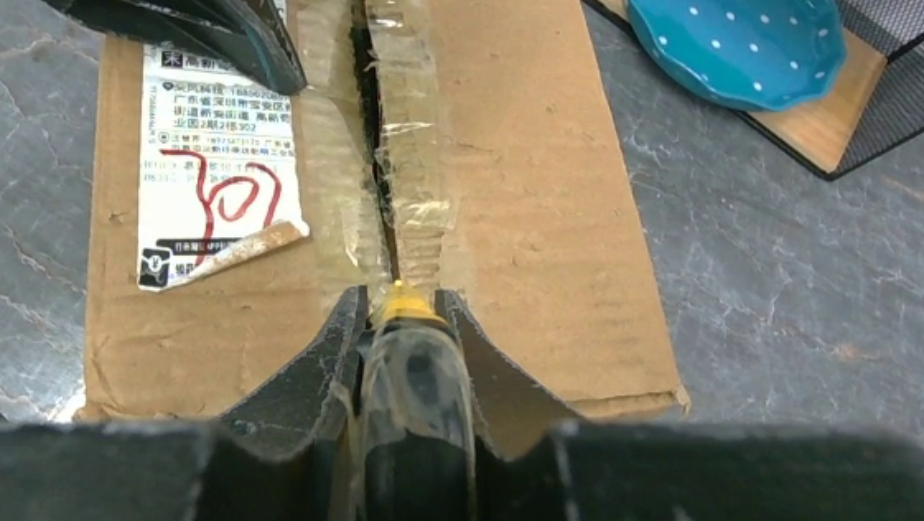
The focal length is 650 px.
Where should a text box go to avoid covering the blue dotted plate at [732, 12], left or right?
left
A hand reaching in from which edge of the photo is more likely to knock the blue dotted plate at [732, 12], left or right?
right
